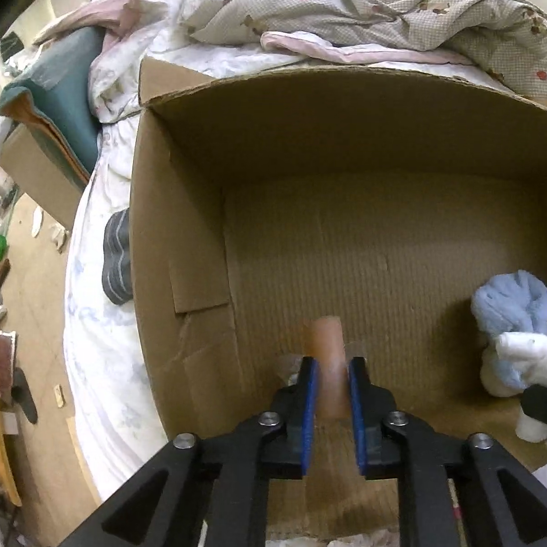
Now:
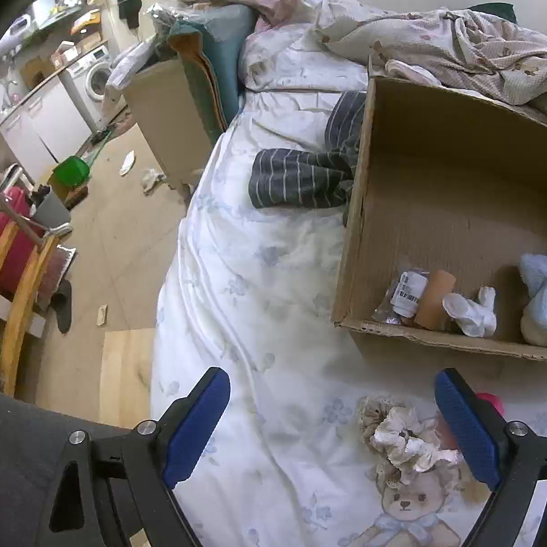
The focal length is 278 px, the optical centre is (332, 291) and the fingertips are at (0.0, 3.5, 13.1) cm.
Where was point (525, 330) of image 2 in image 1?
[487, 383]
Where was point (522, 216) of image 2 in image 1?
[466, 220]
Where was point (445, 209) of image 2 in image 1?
[346, 250]
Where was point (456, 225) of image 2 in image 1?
[368, 268]
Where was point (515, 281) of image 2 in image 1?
[468, 324]
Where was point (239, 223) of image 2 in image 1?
[107, 331]
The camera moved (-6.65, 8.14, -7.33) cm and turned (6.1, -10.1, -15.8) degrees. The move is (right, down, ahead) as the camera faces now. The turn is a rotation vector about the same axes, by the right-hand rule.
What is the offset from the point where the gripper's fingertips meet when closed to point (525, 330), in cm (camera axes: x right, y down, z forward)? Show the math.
Match in image 1: (487, 383)
Lens distortion: too large to triangulate
Estimated depth: about 21.7 cm
Right of the camera: about 18.4 cm
Down from the camera: about 3.6 cm
From the fingertips = (right, down, depth) - fingertips = (18.4, 3.6, 21.7) - (0.0, 3.5, 13.1) = (18.4, 0.1, 8.6) cm
Would closing now pinch that exact spot? no
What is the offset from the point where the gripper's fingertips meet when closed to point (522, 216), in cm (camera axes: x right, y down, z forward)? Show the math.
Match in image 1: (466, 220)
Lens distortion: too large to triangulate
Estimated depth: about 24.3 cm
Right of the camera: about 20.7 cm
Down from the camera: about -8.2 cm
From the fingertips = (right, down, depth) - fingertips = (20.7, -8.2, 24.3) - (0.0, 3.5, 13.1) = (20.7, -11.7, 11.2) cm
Would closing now pinch that exact spot? no
